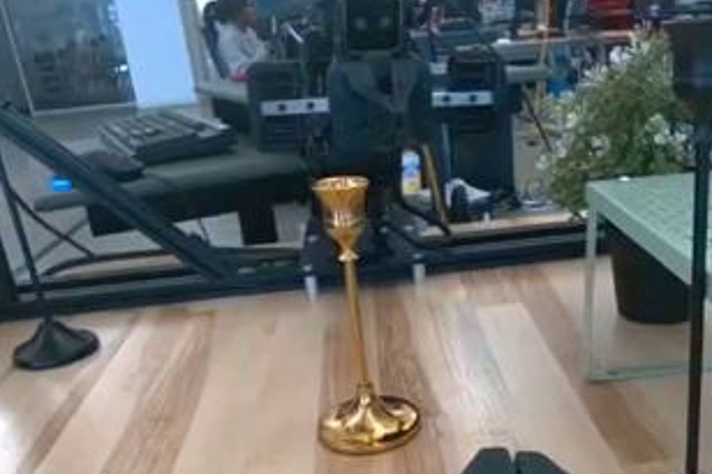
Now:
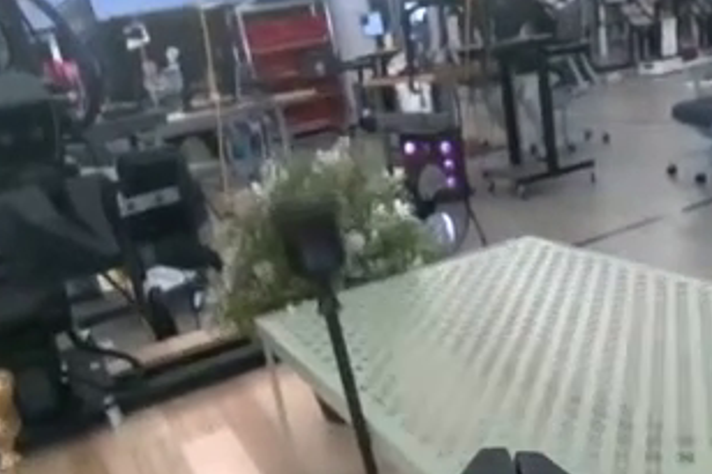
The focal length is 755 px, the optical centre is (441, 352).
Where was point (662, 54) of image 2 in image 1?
out of view
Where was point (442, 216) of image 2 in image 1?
out of view
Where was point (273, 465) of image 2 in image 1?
[561, 343]
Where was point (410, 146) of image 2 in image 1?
out of view
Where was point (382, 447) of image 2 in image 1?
out of view
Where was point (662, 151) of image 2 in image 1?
out of view
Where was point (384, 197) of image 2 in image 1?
out of view
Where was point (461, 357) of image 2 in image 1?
out of view
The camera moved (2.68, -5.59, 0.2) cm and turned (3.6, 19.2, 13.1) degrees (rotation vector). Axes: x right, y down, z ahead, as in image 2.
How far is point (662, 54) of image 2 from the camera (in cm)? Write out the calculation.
In image 1: out of view, so can't triangulate
Estimated depth ≈ 513.2 cm
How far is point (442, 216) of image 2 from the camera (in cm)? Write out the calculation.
In image 1: out of view, so can't triangulate
Estimated depth ≈ 372.9 cm
